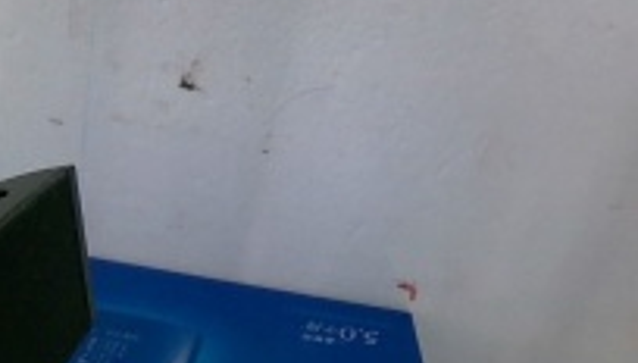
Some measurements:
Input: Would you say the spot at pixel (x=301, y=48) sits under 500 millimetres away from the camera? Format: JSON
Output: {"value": true}
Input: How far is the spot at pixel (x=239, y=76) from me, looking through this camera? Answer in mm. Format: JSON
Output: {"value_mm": 284}
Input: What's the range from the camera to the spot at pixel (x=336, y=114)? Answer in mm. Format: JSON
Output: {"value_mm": 290}
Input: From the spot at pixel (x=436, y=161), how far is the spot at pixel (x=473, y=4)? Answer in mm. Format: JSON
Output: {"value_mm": 68}
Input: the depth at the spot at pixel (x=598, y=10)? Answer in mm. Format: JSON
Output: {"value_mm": 277}
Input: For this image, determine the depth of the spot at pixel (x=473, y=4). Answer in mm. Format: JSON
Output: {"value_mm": 276}
